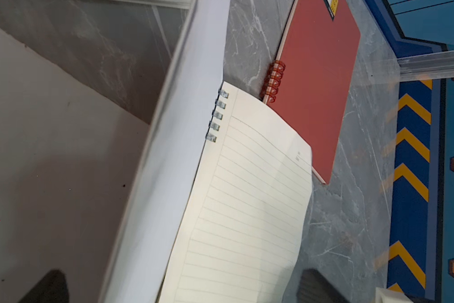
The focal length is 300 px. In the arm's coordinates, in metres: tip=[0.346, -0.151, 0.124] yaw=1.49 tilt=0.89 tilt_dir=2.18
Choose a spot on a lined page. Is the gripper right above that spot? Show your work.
Lined page: pixel (234, 253)
Going straight down, the gripper lands at: (57, 217)
Gap right in the picture ≈ 0.159 m
Gap up in the picture ≈ -0.058 m
Picture right, in the arm's axes = (cos(yaw), sin(yaw)) = (cos(1.49), sin(1.49)) = (0.081, 0.997)
Picture up, in the arm's axes = (-sin(yaw), cos(yaw)) = (-0.997, 0.081)
Move = gap right × picture right + gap up × picture up = 0.159 × (0.081, 0.997) + (-0.058) × (-0.997, 0.081) = (0.071, 0.154) m
New position = tip + move = (0.346, -0.151) + (0.071, 0.154) = (0.417, 0.003) m
Distance to move = √(0.071² + 0.154²) = 0.170 m
Lined up (within 0.02 m)? 0.170 ≥ 0.02, so no
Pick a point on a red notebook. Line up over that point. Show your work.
Red notebook: pixel (306, 87)
Going straight down, the gripper lands at: (57, 217)
Gap right in the picture ≈ 0.300 m
Gap up in the picture ≈ 0.097 m
Picture right, in the arm's axes = (cos(yaw), sin(yaw)) = (cos(1.49), sin(1.49)) = (0.081, 0.997)
Picture up, in the arm's axes = (-sin(yaw), cos(yaw)) = (-0.997, 0.081)
Move = gap right × picture right + gap up × picture up = 0.300 × (0.081, 0.997) + 0.097 × (-0.997, 0.081) = (-0.072, 0.307) m
New position = tip + move = (0.346, -0.151) + (-0.072, 0.307) = (0.274, 0.156) m
Distance to move = √((-0.072)² + 0.307²) = 0.315 m
Already lined up (within 0.02 m)? 0.315 ≥ 0.02, so no
